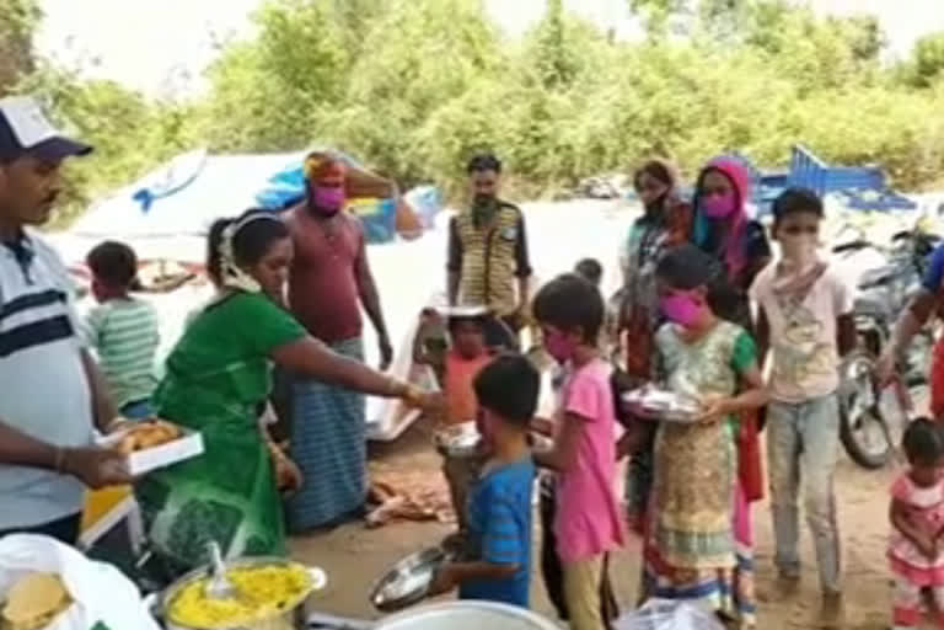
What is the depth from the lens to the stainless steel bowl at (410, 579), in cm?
229.3
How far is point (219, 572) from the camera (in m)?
1.79
